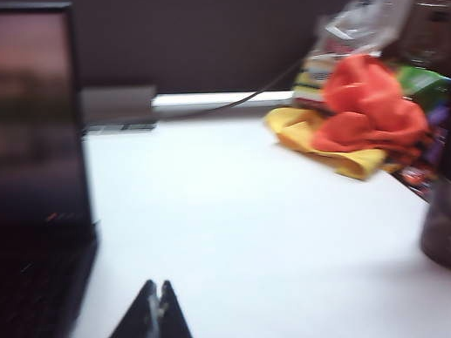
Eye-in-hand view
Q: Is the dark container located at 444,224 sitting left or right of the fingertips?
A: right
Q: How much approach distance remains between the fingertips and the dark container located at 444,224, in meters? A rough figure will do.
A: approx. 0.24 m
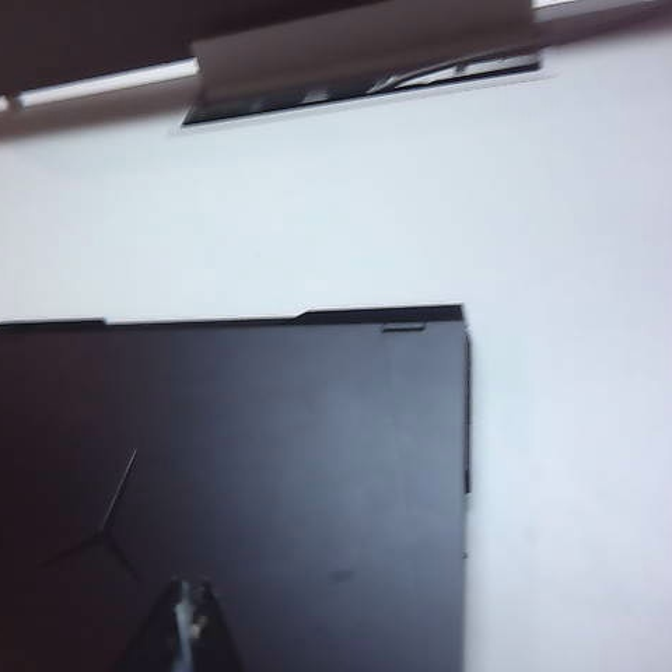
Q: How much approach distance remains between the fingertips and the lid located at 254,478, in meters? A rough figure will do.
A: approx. 0.18 m
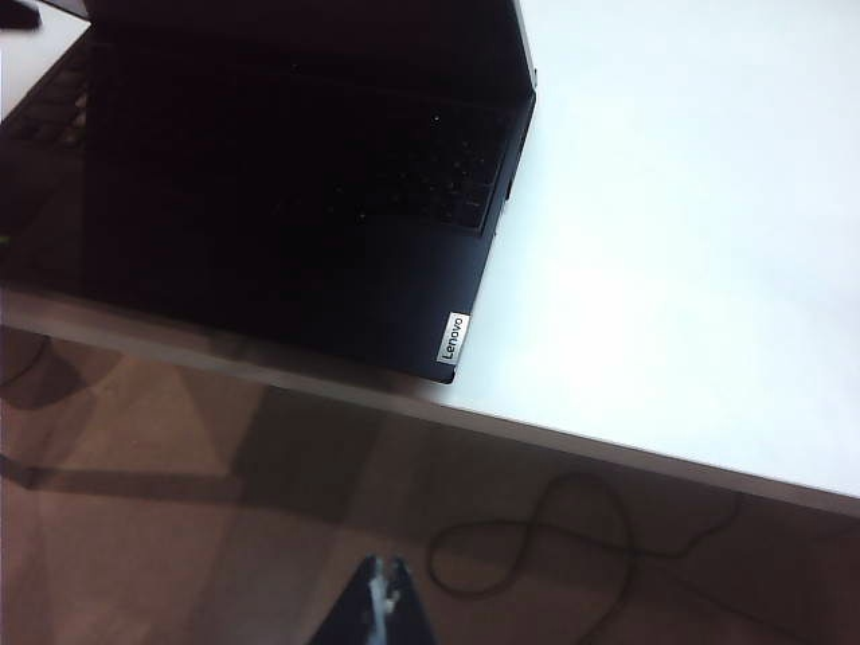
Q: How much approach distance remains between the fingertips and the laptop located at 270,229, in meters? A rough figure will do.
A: approx. 0.28 m
